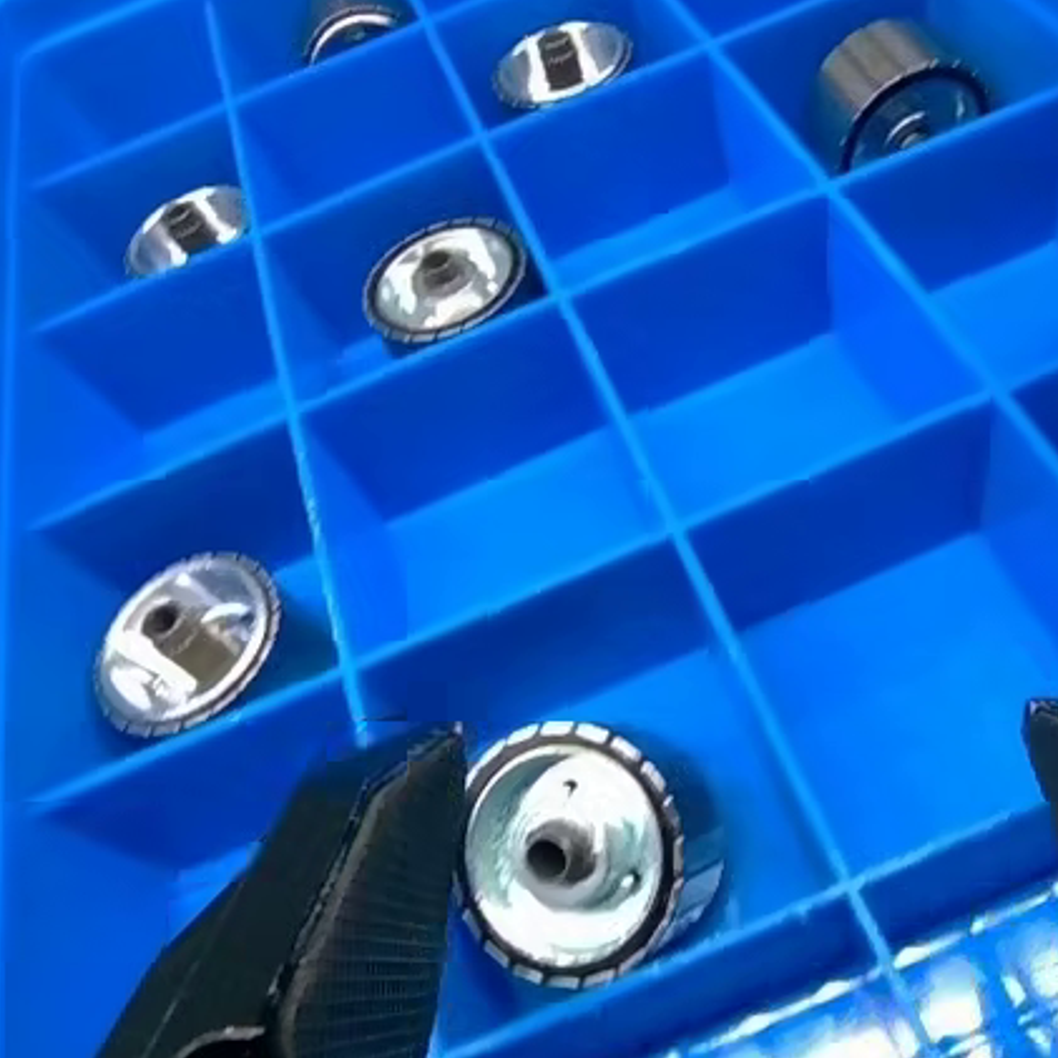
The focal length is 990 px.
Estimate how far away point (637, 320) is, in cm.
18.2
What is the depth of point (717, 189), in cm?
22.2
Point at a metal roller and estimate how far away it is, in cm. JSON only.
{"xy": [890, 91], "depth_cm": 18.7}
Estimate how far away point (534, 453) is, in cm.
19.6
